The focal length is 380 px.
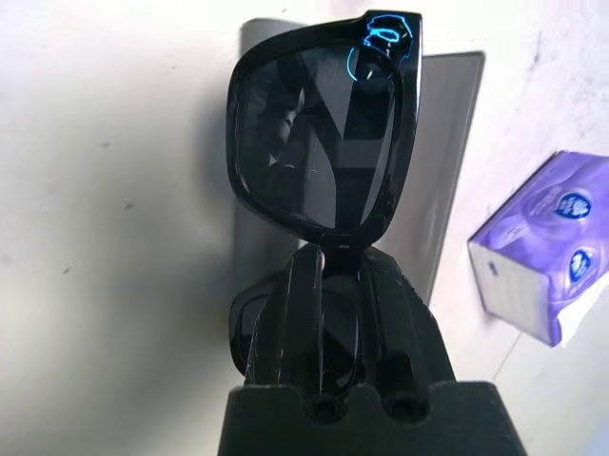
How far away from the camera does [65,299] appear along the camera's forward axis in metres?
0.14

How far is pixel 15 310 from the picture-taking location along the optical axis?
133mm

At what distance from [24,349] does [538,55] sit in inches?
13.05

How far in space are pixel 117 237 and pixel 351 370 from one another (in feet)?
0.33

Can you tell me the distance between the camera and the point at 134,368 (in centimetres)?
16.7

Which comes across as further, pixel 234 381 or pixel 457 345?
pixel 457 345

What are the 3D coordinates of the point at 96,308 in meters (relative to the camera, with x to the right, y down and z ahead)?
(-0.082, 0.033, 0.149)

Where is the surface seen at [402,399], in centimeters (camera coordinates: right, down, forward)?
(1.7, 2.9, 6.2)

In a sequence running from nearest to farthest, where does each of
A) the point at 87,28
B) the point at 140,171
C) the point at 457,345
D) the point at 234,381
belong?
the point at 87,28
the point at 140,171
the point at 234,381
the point at 457,345

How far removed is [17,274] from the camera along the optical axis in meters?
0.13

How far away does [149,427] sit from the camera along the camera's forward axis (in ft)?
0.60

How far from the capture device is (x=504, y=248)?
10.25 inches

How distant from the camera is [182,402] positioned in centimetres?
18.8

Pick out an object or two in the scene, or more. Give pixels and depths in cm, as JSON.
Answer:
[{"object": "sunglasses", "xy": [320, 143], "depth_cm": 11.0}]

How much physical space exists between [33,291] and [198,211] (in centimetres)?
6.6

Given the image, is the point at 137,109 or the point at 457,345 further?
the point at 457,345

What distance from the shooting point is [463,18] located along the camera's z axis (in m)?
0.20
